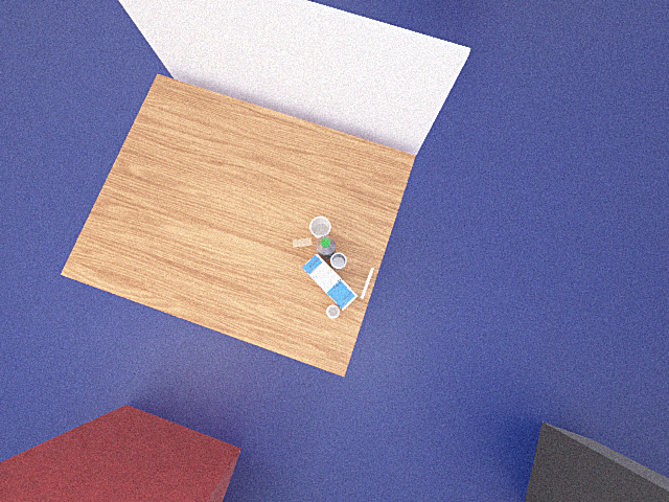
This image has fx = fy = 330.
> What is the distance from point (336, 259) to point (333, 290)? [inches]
7
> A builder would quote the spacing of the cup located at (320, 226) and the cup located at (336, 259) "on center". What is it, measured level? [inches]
5
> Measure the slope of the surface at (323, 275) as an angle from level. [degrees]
0
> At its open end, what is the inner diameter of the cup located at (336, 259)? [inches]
2
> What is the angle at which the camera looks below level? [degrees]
80
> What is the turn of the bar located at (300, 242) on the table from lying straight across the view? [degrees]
8
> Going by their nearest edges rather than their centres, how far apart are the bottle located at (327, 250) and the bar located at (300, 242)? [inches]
1
